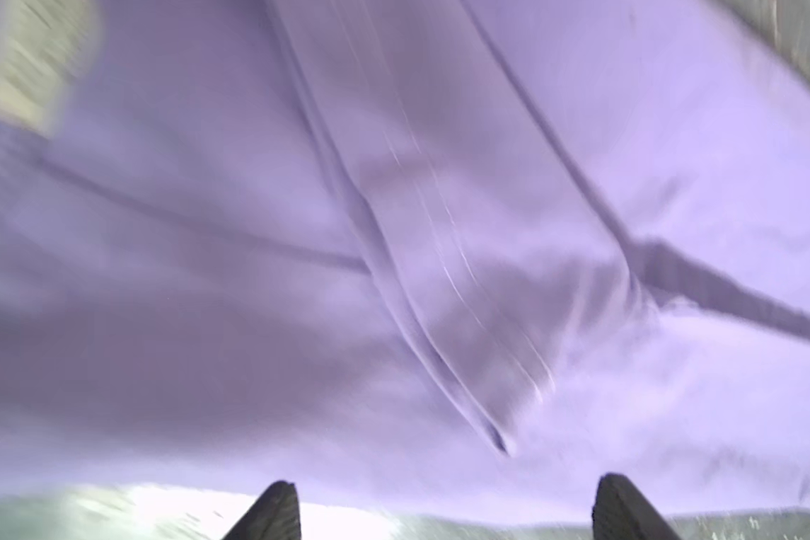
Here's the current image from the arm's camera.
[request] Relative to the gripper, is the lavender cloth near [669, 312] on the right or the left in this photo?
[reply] right
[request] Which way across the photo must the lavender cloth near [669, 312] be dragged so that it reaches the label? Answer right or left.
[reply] left
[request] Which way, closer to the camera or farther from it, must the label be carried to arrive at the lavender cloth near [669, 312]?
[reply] farther
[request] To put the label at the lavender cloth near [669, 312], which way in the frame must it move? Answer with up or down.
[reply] down
